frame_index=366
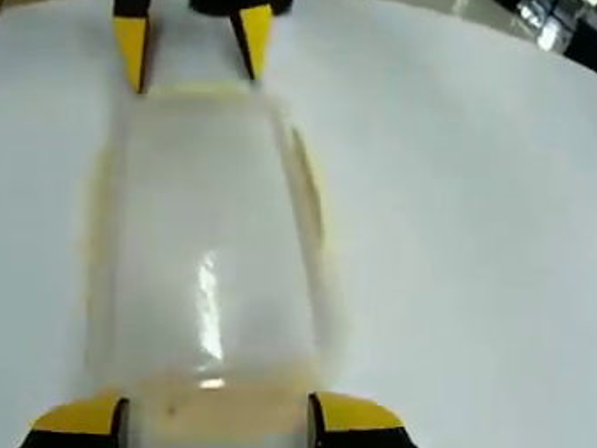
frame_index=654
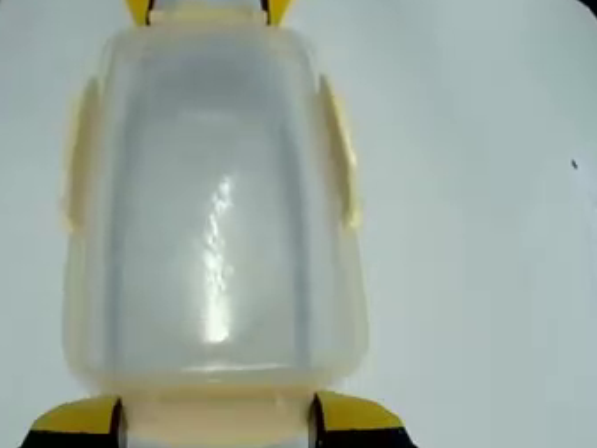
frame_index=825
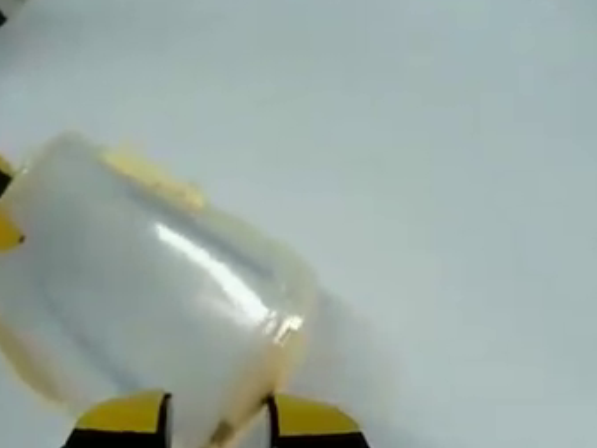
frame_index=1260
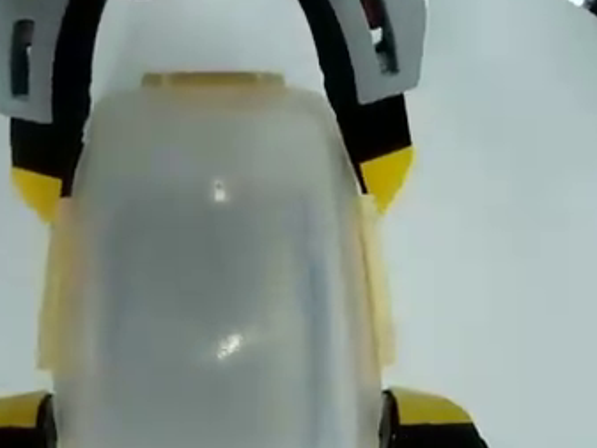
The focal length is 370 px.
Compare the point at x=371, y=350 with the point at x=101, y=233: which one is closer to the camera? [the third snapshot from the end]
The point at x=101, y=233 is closer to the camera.
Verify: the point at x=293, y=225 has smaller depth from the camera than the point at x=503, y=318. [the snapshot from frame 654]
Yes
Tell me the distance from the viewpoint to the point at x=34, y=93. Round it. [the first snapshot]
Estimated at 8 inches.
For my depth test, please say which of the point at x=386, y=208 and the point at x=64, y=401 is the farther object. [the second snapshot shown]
The point at x=386, y=208 sits farther back.
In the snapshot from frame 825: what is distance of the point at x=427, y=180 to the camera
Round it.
9 inches, roughly.
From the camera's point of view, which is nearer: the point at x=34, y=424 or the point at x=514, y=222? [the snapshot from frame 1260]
The point at x=34, y=424 is closest.
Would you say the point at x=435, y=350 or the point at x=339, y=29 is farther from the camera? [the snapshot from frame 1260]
The point at x=435, y=350 sits farther back.
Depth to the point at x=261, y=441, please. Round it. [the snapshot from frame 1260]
Close to 5 inches.
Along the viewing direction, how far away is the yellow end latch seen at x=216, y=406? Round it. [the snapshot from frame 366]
Looks like 5 inches.
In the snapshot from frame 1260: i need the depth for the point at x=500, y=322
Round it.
9 inches, roughly.
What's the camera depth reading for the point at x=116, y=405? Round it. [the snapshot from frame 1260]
Its depth is about 5 inches.
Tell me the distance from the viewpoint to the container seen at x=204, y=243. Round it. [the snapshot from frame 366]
I'd say 7 inches.
